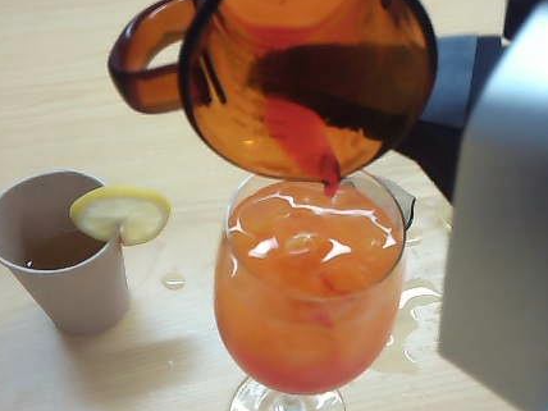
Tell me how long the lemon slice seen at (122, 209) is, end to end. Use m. 0.054 metres
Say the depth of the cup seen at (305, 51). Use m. 0.144 metres
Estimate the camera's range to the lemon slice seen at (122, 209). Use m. 0.323 metres
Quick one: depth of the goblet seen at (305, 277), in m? 0.201 metres
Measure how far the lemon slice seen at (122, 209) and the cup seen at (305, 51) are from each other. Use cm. 20.5 centimetres
